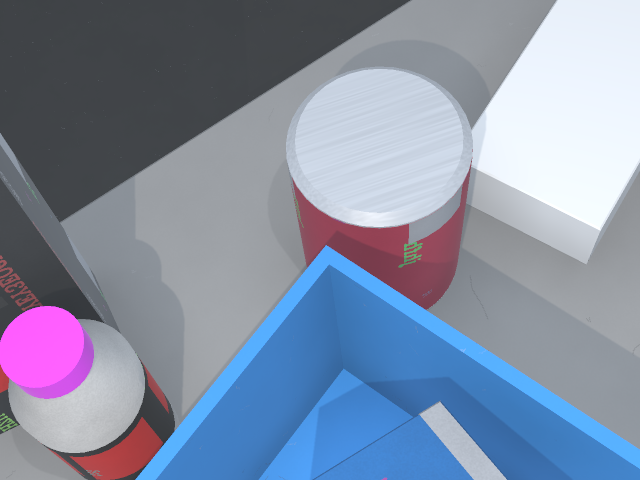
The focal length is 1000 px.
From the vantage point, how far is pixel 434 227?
394mm

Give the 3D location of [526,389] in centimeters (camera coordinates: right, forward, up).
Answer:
(6.9, 33.4, -5.0)

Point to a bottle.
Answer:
(84, 393)

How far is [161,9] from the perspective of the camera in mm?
1442

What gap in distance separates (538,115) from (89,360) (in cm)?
24.4

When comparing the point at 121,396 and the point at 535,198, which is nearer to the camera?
the point at 121,396

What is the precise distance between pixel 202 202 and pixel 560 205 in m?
0.178

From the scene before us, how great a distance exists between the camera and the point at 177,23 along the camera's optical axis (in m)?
1.429

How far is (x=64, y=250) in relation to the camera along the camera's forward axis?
1.320ft

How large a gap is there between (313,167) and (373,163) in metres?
0.023

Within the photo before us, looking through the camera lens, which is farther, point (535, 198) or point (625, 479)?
point (535, 198)

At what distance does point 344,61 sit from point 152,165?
0.388 ft

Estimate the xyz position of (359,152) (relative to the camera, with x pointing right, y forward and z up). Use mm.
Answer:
(15, 390, 34)

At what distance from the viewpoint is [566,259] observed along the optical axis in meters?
0.484

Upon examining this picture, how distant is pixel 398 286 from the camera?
0.432m

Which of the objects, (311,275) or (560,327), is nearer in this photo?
(311,275)

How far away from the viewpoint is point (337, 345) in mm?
431

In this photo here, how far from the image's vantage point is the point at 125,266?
1.633 ft
